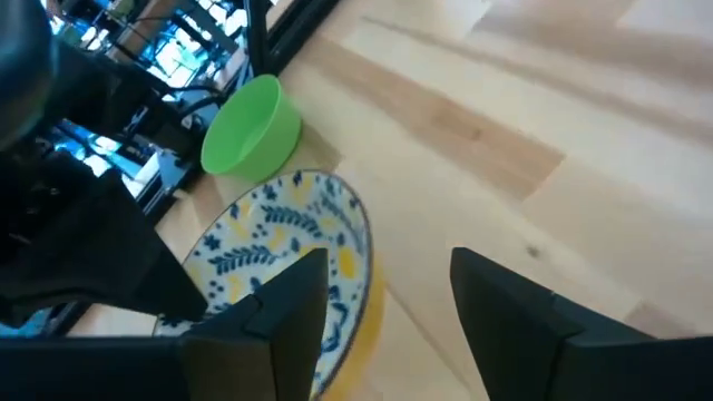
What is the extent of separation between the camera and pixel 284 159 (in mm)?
374

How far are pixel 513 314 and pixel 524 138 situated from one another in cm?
18.5

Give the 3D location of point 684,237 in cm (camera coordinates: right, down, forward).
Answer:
(14.7, 1.5, 16.1)

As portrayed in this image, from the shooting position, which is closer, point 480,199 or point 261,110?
point 480,199

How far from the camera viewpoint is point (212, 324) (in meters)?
0.062

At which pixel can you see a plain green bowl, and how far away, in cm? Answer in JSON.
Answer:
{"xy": [251, 126], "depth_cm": 42.0}

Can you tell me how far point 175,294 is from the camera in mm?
179

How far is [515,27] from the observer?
0.272 meters

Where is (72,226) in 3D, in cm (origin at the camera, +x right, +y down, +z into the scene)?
(-12.2, 1.0, 15.2)

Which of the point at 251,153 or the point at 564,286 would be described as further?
the point at 251,153

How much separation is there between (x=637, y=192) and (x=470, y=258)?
0.140 metres

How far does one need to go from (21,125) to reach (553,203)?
23.0cm

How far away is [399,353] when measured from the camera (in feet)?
0.713

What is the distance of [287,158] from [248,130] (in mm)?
79

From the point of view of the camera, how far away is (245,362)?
4.9cm

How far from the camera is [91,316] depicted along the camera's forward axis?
497mm

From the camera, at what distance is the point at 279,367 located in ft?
0.205

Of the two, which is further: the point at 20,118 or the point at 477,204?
the point at 477,204
